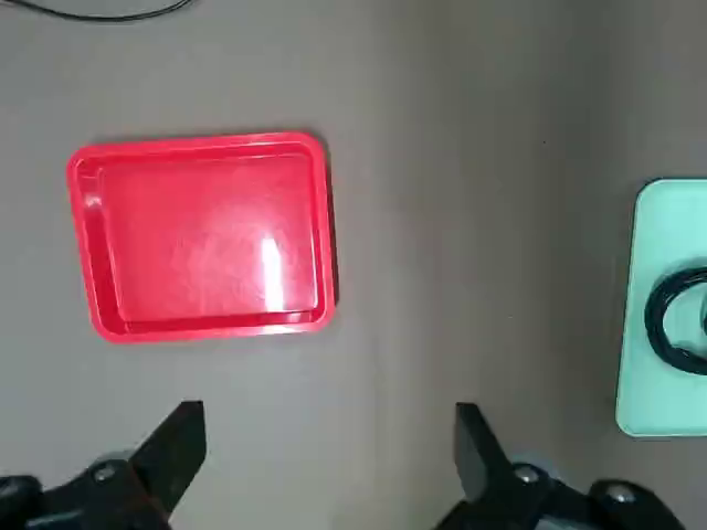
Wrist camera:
Say the depth of the red tray seen at x=204, y=234. Report lengths in metres. Tell me briefly. Answer: Depth: 0.578m.
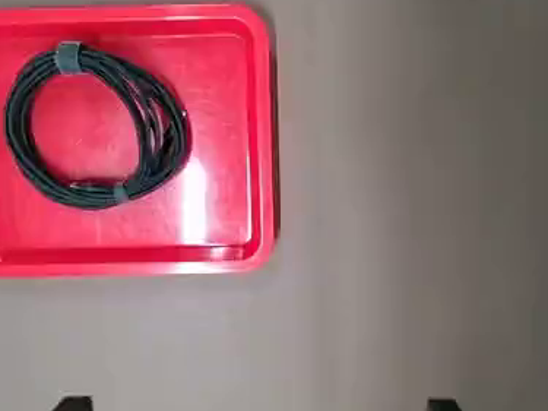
Say the depth of the red tray seen at x=233, y=142. Report lengths in metres. Tell me briefly. Answer: Depth: 0.584m.
